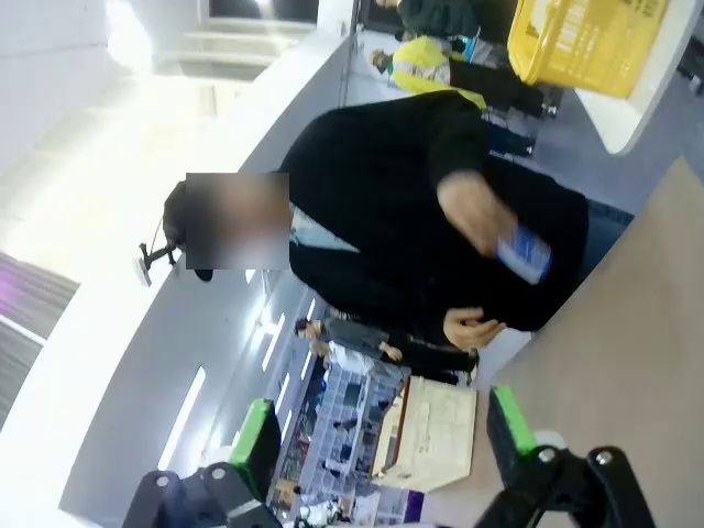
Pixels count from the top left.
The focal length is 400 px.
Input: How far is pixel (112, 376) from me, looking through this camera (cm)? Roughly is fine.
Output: 176cm.
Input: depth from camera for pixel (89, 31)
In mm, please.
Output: 2599mm.
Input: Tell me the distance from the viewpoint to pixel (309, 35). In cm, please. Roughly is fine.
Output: 403cm.
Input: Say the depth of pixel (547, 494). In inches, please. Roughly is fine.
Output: 3in.
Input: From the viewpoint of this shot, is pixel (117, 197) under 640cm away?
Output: Yep.
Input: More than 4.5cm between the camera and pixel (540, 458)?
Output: Yep.
